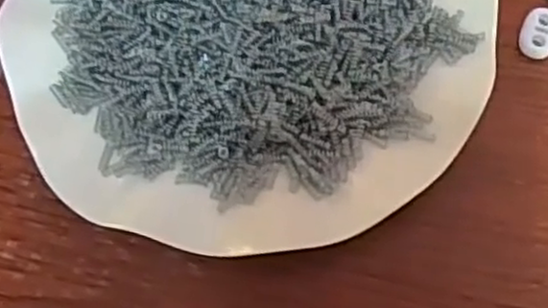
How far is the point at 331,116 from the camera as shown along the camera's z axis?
10.83 inches

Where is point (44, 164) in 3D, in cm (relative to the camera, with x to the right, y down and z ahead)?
(-8.1, 0.3, 26.5)

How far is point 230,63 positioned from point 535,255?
134 mm

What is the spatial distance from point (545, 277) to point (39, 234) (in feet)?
0.621

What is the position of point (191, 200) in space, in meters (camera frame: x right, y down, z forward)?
(-0.029, 0.016, 0.266)

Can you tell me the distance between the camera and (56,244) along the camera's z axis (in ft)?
0.937

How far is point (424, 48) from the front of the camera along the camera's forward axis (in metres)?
0.281

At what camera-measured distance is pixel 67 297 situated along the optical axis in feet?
0.919

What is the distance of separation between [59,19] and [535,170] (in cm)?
19.3

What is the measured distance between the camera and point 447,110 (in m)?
0.274

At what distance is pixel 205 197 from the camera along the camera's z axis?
0.881 ft

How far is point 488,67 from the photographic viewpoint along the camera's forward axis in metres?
0.276

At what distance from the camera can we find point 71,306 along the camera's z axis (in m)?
0.280

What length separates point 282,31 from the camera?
286mm

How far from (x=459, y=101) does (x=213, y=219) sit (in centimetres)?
10.1

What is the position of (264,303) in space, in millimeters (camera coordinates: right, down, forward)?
(-3, 54, 273)

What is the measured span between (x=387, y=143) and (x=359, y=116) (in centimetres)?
1.4

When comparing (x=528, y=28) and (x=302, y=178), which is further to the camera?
(x=528, y=28)

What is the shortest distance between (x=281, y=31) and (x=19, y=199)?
0.120 m
